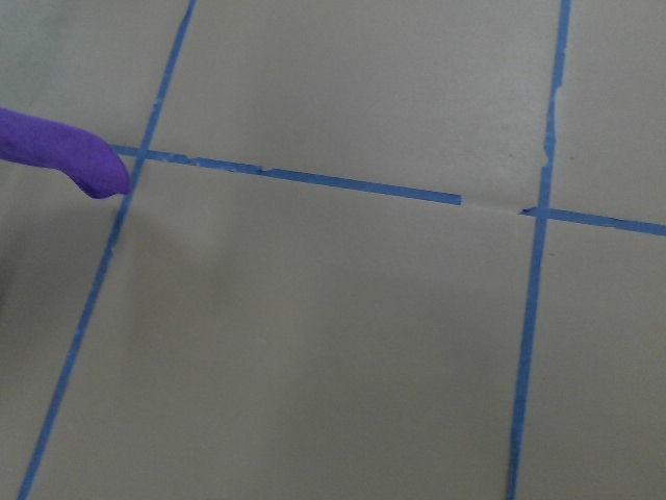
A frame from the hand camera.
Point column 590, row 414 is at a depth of sixteen inches.
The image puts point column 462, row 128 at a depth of eighteen inches.
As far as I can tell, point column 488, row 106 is eighteen inches from the camera.
